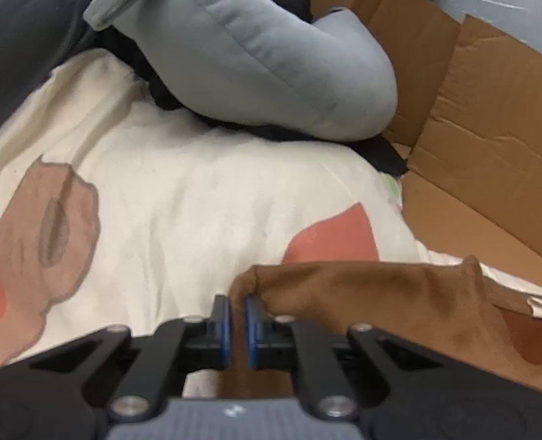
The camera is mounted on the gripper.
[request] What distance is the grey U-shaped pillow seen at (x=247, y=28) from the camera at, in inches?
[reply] 6.7 in
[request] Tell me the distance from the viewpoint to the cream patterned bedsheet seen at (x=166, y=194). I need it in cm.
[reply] 17.7 cm
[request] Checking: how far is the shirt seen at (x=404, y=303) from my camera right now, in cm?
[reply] 19.2 cm
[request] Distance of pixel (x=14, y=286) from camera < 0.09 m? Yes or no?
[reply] no
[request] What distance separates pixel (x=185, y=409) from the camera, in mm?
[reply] 61 mm
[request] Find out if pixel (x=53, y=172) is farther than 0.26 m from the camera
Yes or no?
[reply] no
